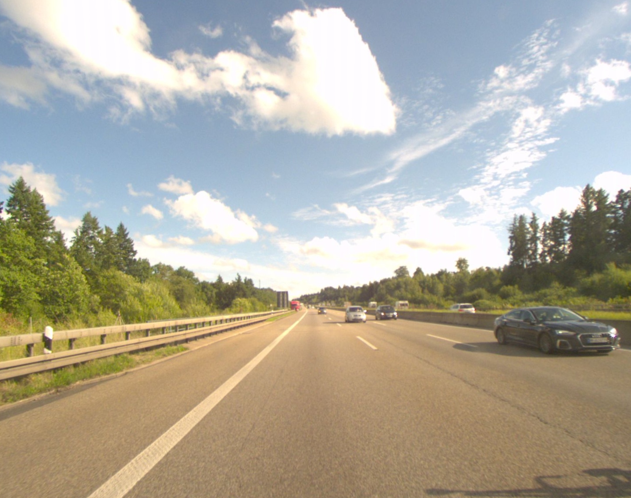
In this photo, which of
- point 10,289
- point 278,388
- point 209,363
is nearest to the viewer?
point 278,388

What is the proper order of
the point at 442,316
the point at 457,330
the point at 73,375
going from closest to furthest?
the point at 73,375 < the point at 457,330 < the point at 442,316

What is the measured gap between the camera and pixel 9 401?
6.69 meters

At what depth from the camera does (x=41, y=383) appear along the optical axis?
7.73 meters

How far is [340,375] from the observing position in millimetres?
9339

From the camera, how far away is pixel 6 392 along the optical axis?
22.8ft

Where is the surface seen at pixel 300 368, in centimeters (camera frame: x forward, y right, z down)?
(1058, -40, 326)

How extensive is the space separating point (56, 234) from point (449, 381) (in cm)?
8596

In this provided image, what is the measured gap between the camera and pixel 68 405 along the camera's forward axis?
6.96 meters

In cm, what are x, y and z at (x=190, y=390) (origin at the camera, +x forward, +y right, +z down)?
(811, -262, 299)

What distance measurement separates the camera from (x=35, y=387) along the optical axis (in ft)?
24.3

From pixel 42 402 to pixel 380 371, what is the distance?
7.25 meters

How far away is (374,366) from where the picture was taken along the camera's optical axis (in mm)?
10560

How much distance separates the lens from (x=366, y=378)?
29.1 feet

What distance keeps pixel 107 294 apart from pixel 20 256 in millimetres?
34727

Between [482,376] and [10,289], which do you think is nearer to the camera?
[482,376]

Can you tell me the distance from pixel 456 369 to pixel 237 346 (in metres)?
10.2

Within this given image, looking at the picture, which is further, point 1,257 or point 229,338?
point 1,257

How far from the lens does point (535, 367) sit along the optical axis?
32.0ft

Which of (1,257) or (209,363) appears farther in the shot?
(1,257)

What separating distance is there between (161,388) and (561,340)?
11.6 m

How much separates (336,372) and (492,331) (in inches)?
316

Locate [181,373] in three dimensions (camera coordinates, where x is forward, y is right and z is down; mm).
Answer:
(10348, -3571, 3329)
